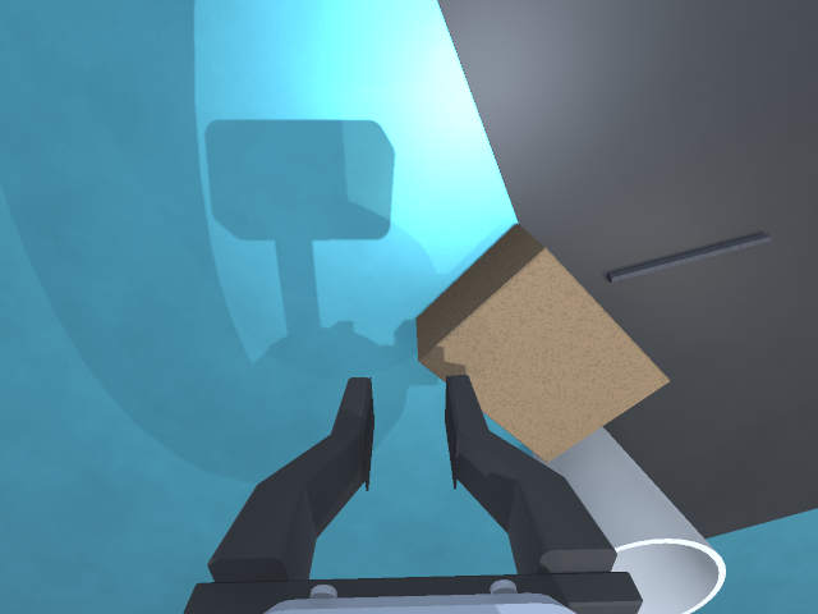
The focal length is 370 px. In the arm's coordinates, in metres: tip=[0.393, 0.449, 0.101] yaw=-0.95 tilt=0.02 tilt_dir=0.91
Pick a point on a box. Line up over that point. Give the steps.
Box: pixel (534, 347)
Where the gripper would land: (408, 310)
Gap right in the picture ≈ 0.054 m
Gap up in the picture ≈ 0.003 m
Picture right, in the arm's axes = (cos(yaw), sin(yaw)) = (cos(-0.95), sin(-0.95)) = (0.582, -0.813)
Picture up, in the arm's axes = (-sin(yaw), cos(yaw)) = (0.813, 0.582)
Move = gap right * picture right + gap up * picture up = 0.054 * (0.582, -0.813) + 0.003 * (0.813, 0.582) = (0.034, -0.042) m
New position = tip + move = (0.393, 0.449) + (0.034, -0.042) = (0.427, 0.407) m
Length of the move = sqrt(0.034^2 + (-0.042)^2) = 0.054 m
Lined up before moving (within 0.02 m)? 0.054 >= 0.02, so no
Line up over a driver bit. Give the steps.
Driver bit: pixel (689, 257)
Where the gripper would land: (408, 310)
Gap right in the picture ≈ 0.139 m
Gap up in the picture ≈ 0.029 m
Picture right, in the arm's axes = (cos(yaw), sin(yaw)) = (cos(-0.95), sin(-0.95)) = (0.582, -0.813)
Picture up, in the arm's axes = (-sin(yaw), cos(yaw)) = (0.813, 0.582)
Move = gap right * picture right + gap up * picture up = 0.139 * (0.582, -0.813) + 0.029 * (0.813, 0.582) = (0.104, -0.096) m
New position = tip + move = (0.393, 0.449) + (0.104, -0.096) = (0.497, 0.353) m
Length of the move = sqrt(0.104^2 + (-0.096)^2) = 0.142 m
Lined up before moving (within 0.02 m)? 0.142 >= 0.02, so no
